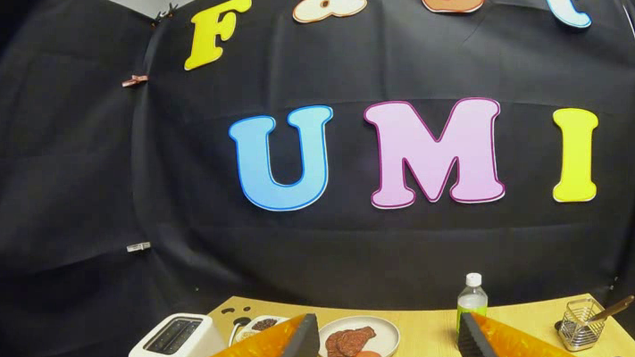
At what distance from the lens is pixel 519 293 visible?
24.45 inches

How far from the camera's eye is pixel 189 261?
1039mm

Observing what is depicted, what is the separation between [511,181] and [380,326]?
1.771 ft

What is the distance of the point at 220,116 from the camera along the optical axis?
3.078 ft

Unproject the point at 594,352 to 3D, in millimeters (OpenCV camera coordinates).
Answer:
(518, 398, 270)

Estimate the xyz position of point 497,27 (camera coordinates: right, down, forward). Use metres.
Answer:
(0.449, -0.503, 0.594)

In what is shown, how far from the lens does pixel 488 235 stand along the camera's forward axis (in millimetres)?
649

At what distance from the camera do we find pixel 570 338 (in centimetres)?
33.0

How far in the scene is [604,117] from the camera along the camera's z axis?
49.4cm

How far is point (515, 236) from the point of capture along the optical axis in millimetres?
621

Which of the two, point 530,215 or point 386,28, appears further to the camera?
point 386,28

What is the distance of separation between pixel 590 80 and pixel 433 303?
0.885 m

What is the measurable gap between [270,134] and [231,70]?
12.78 inches

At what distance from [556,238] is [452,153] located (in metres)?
0.406

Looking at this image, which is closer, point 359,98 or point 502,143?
point 502,143

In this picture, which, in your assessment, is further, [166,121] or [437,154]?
[166,121]

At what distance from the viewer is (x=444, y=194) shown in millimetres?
685

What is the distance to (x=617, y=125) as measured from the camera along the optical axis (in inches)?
18.76

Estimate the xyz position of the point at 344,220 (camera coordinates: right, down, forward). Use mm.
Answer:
(71, 132, 791)

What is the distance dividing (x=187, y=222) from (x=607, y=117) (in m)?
1.446

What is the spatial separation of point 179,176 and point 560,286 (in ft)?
4.433
